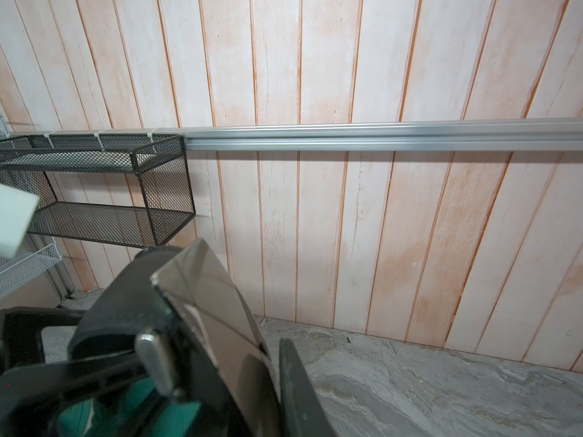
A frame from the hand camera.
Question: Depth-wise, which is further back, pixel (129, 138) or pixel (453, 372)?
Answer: pixel (453, 372)

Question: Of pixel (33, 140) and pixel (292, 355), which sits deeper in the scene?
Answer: pixel (33, 140)

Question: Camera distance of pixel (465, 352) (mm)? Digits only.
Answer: 494

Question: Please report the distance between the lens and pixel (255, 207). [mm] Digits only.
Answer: 465

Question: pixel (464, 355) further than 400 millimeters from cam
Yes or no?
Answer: yes

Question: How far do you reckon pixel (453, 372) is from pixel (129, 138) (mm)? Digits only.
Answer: 668

